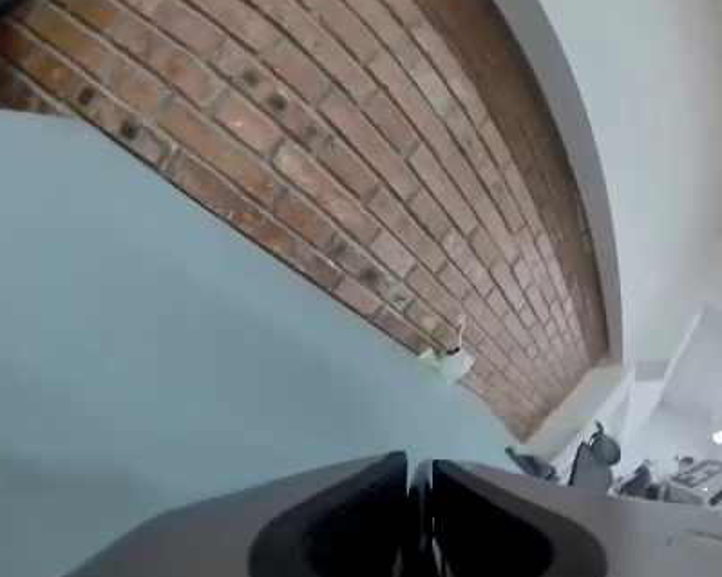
depth gap pixel <438, 375> vs pixel <339, 279>: 107 mm
pixel <171, 438> camera depth: 113 mm
farther target (pixel <572, 190>, pixel <239, 308>): pixel <572, 190>
